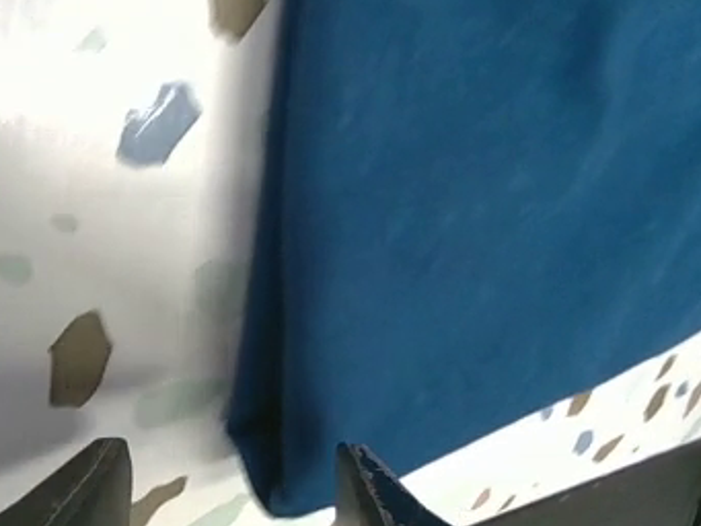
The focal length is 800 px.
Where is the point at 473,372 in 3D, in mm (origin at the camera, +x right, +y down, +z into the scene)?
(30, 27, 198)

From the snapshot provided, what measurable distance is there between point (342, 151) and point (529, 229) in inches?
2.44

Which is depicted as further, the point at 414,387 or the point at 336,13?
the point at 414,387

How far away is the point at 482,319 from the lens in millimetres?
191

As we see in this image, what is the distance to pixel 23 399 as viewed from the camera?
137mm

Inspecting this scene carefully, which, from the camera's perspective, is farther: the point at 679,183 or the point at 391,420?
the point at 679,183

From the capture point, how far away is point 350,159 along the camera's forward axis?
0.474ft

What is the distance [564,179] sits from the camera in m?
0.184

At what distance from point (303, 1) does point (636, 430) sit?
0.274 m

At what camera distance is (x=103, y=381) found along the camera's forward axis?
0.483 feet

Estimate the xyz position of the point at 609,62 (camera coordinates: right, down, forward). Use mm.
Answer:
(52, -41, 172)

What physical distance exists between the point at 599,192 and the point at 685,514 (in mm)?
319

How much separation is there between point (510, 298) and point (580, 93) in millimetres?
50

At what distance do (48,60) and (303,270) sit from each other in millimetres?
59

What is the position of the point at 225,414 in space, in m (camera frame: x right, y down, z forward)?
(-0.028, 0.033, 0.174)

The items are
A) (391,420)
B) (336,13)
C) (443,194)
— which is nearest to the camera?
(336,13)

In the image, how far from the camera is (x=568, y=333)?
8.50 inches

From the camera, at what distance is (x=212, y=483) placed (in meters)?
0.182

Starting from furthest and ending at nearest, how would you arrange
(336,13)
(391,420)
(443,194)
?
1. (391,420)
2. (443,194)
3. (336,13)

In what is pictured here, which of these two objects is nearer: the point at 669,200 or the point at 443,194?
the point at 443,194

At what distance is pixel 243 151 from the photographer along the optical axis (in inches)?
5.71

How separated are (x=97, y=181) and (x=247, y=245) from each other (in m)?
0.036

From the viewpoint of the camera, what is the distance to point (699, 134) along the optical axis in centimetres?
21.7
